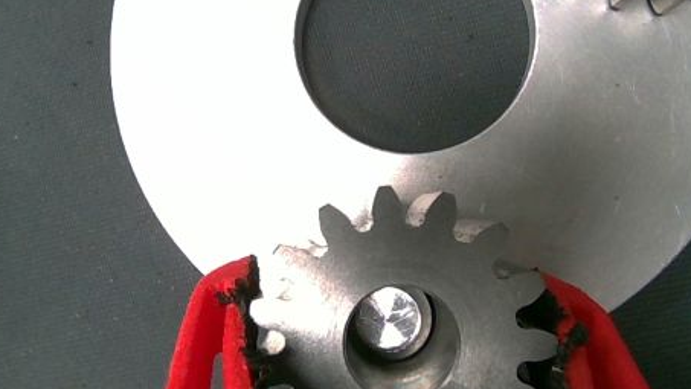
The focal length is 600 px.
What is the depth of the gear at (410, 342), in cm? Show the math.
Physical size ≈ 3.3 cm
Edge pixels: (265, 369), (517, 323)
Apparent size = √((517 - 265)² + (369 - 323)²) = 256 px
Depth = focal length · physical size / apparent size = 600 · 3.3 / 256 = 7.7 cm
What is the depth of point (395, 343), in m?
0.083
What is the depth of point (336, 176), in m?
0.122
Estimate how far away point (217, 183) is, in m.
0.124
